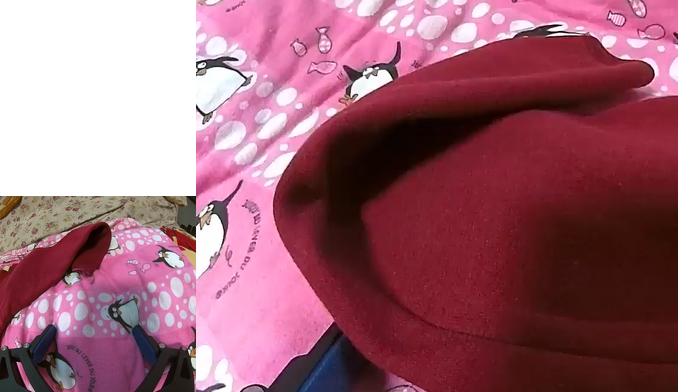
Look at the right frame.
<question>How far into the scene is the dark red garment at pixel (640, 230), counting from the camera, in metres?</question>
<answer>Roughly 0.085 m</answer>
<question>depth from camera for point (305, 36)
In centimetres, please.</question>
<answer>Roughly 24.4 cm</answer>
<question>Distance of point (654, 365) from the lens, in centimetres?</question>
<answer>Roughly 6.6 cm</answer>
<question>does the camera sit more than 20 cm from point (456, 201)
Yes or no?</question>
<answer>No</answer>
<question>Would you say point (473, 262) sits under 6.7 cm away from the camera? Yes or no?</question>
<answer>No</answer>
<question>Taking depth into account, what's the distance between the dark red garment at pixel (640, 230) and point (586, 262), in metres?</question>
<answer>Roughly 0.017 m</answer>
